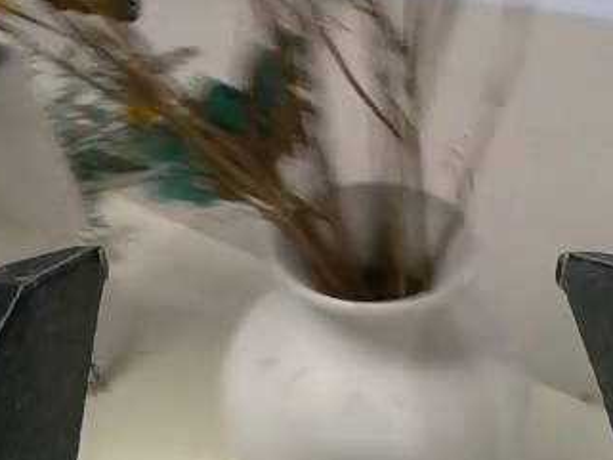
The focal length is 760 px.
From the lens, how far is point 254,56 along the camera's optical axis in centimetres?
16.6

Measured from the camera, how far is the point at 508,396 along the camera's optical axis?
0.21 metres

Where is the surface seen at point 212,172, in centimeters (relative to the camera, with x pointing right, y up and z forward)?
(-2.3, 1.4, 18.1)

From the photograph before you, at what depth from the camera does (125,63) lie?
0.16m

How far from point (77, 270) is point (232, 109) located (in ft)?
0.28

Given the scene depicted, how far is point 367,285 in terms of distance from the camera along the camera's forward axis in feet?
0.66

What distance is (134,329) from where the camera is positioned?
36.7cm

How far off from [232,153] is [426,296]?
58 millimetres

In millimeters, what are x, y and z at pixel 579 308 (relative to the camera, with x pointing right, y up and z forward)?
(37, -10, 104)

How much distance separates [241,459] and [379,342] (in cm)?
5.5

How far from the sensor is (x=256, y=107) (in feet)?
0.56

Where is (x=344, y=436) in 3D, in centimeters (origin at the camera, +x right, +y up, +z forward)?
(0.9, -4.9, 18.3)

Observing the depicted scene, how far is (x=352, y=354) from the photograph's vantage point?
7.24 inches

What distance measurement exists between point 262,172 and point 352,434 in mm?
66

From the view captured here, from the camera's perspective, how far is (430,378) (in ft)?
0.62

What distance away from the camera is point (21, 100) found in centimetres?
27.5
